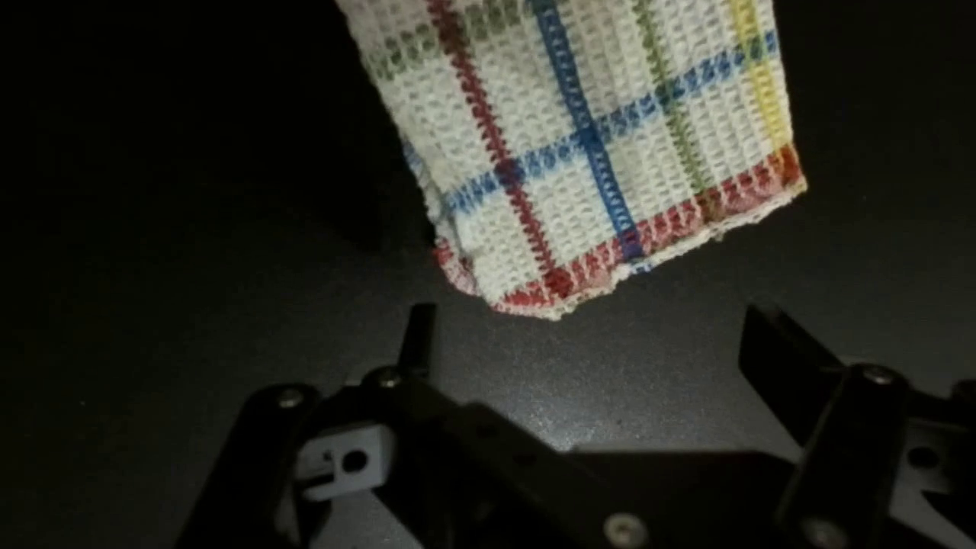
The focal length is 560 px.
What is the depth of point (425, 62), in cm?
15.9
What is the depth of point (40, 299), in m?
0.154
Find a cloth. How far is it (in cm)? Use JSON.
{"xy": [591, 111], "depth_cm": 17.6}
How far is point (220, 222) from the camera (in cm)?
16.0
